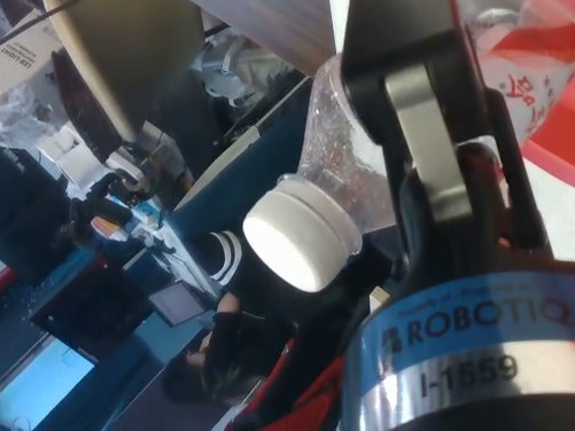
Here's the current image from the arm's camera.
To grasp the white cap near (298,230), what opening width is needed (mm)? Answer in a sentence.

The real-world width of the white cap near (298,230) is close to 35 mm.

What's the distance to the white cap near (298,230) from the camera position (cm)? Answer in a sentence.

The white cap near (298,230) sits 21.9 cm from the camera.

